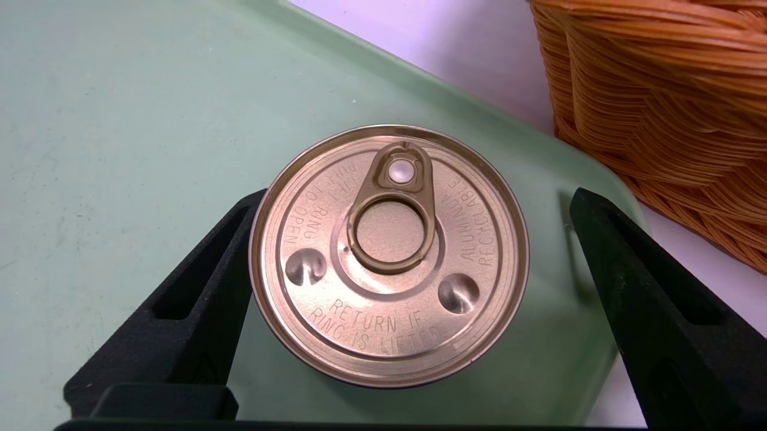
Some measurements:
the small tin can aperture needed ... 6.6 cm
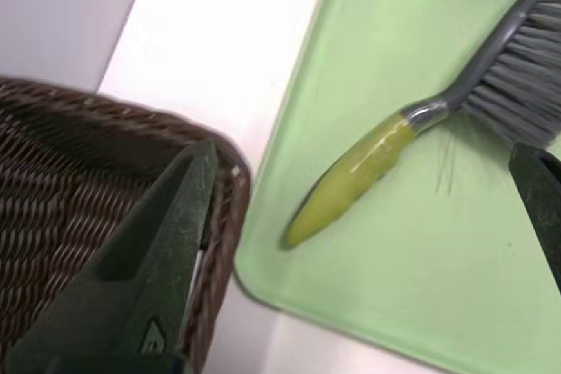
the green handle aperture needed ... 2.8 cm
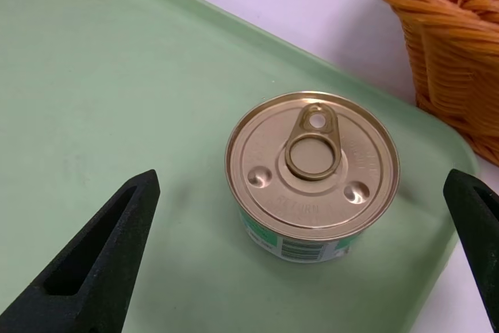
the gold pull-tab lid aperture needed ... 2.0 cm
